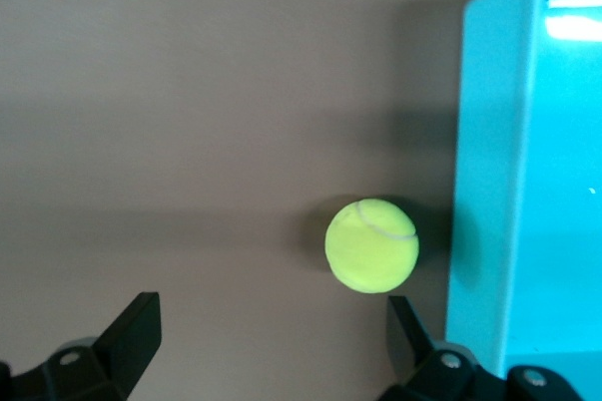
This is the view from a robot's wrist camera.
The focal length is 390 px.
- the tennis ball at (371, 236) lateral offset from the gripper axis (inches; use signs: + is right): 2
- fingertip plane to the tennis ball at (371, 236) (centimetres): 10
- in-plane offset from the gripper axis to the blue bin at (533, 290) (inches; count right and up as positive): 8, -3
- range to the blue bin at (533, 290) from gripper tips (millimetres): 277
